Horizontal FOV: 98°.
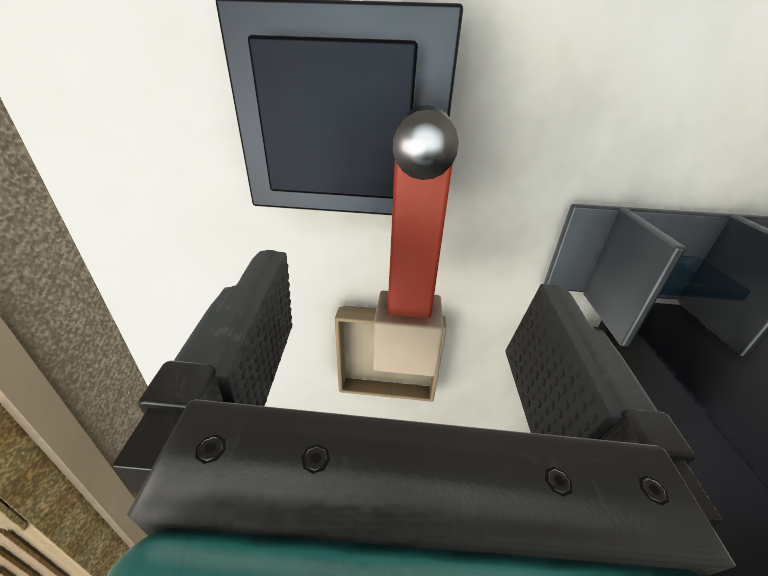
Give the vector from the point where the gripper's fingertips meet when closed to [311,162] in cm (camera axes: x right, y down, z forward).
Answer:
(-4.6, -7.1, 3.9)

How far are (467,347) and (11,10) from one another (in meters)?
0.379

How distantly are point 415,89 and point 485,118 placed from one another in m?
0.064

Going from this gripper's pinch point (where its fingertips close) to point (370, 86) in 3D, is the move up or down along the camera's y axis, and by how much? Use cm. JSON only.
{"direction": "up", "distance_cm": 9.7}

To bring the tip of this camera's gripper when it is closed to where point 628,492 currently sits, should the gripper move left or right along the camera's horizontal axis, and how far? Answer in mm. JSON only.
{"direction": "right", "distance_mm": 34}

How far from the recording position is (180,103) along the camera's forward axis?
0.705 feet

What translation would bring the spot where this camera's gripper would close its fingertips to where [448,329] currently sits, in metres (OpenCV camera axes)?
(0.047, 0.029, 0.161)

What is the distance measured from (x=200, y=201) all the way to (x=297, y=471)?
0.815 ft

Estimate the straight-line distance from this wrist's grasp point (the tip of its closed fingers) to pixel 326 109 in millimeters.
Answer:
100

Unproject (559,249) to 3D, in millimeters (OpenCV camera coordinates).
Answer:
(124, -27, 237)

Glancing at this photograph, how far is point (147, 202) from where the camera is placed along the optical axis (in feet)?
0.836

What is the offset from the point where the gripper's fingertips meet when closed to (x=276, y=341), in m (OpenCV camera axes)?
(-0.046, 0.011, -0.014)

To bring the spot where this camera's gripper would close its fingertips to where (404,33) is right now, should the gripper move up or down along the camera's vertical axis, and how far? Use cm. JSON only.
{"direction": "up", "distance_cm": 12.0}

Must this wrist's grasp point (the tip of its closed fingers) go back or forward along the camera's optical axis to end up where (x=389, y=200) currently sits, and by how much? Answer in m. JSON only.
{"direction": "forward", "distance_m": 0.059}

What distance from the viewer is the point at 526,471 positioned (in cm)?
6.1

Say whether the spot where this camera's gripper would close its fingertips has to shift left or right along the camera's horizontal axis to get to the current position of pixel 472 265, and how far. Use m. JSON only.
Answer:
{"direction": "right", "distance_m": 0.059}

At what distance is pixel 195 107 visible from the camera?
215mm

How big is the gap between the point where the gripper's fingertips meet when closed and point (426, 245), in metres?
0.030

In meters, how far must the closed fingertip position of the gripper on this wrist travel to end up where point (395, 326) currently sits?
0.033

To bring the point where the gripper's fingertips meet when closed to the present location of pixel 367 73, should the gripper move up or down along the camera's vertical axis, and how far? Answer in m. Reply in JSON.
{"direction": "up", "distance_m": 0.101}
